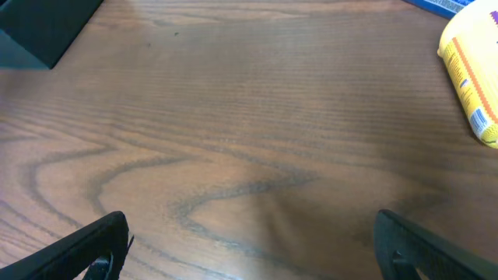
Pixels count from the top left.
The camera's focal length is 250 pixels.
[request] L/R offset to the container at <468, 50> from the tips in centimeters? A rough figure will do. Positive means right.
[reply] 14
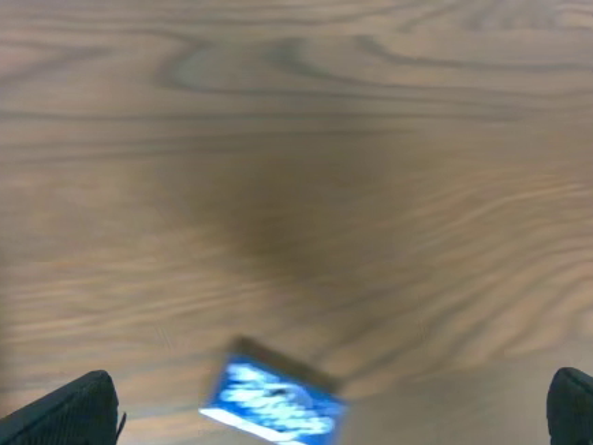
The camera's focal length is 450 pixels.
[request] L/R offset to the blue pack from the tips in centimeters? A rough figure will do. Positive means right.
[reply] -4
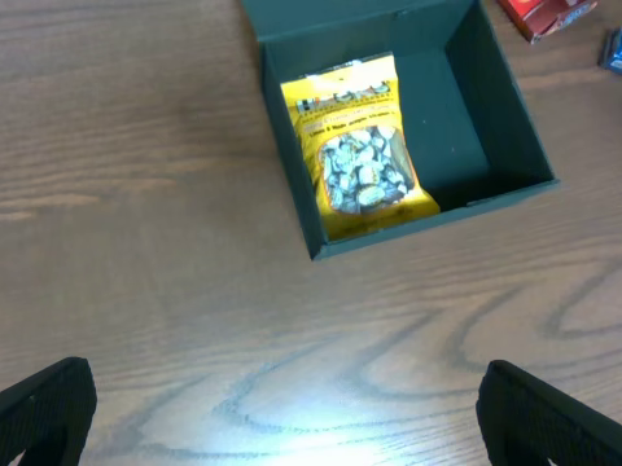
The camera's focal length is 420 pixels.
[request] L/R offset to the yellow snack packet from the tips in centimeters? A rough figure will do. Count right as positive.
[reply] 5
